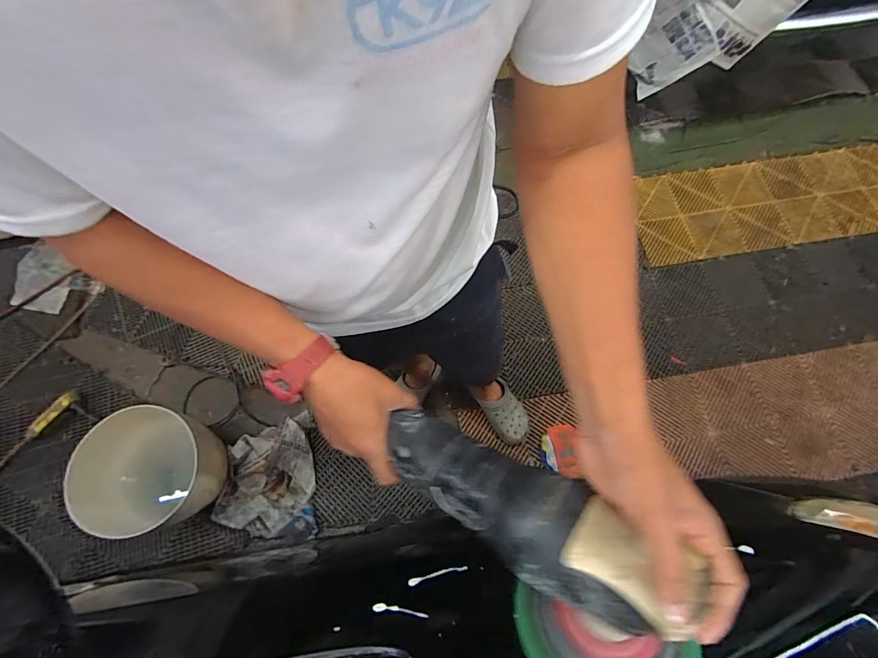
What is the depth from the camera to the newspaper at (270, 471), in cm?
126.4
